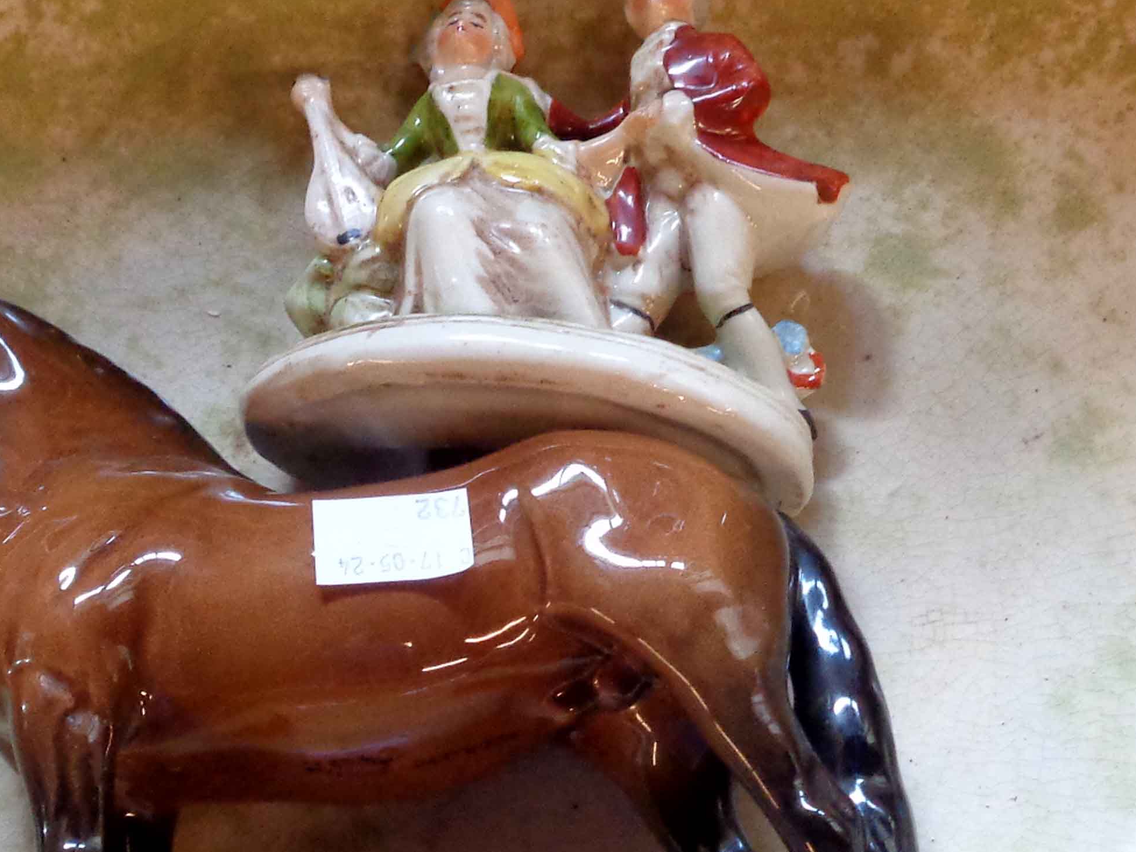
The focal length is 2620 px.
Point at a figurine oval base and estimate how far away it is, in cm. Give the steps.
Location: (512, 401)
Endpoints: (249, 387), (804, 415)
Size in the image = √((804 − 249)² + (415 − 387)²) = 556 px
True size ≈ 9.1 cm
Distance = focal length × true size ÷ size in the image = 2620 × 9.1 ÷ 556 = 42.9 cm
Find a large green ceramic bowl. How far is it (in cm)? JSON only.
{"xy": [1015, 531], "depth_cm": 49.0}
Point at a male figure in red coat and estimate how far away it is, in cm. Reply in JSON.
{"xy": [700, 174], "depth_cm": 48.5}
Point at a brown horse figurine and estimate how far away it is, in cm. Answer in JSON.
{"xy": [348, 683], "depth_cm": 41.3}
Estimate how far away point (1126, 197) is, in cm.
50.3
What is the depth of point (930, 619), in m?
0.484
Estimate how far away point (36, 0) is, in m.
0.507
